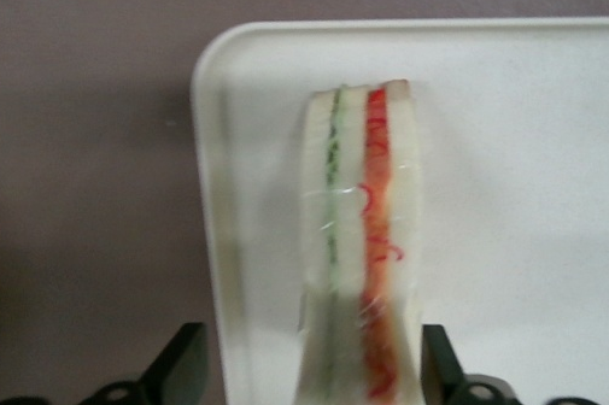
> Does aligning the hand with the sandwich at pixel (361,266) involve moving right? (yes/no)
Yes.
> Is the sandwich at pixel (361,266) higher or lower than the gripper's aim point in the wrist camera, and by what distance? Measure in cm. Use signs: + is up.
+2.4
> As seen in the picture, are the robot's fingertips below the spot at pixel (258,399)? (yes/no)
No.
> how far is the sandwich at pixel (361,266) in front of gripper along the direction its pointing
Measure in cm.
0.6
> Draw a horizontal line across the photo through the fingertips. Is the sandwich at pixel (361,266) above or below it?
Above.
